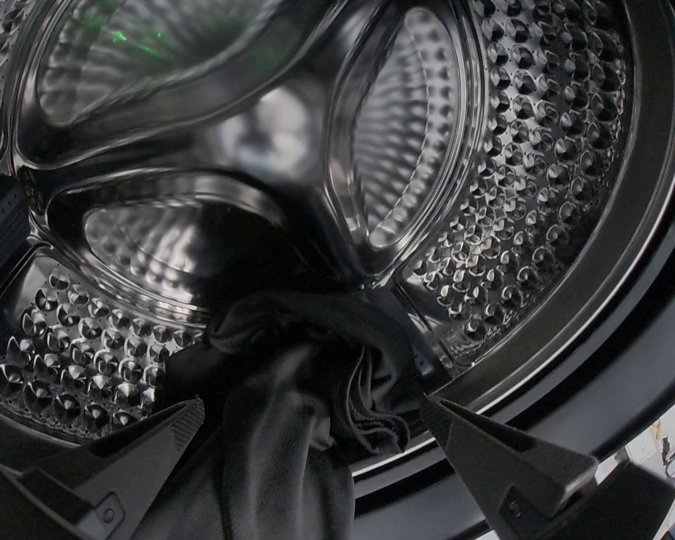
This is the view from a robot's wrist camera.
Of point (510, 254) and point (359, 390), the camera is closer to point (359, 390).
Of point (361, 338) and point (119, 334), the camera is closer to point (361, 338).
Of point (131, 116) and point (99, 349), the camera is closer to point (131, 116).
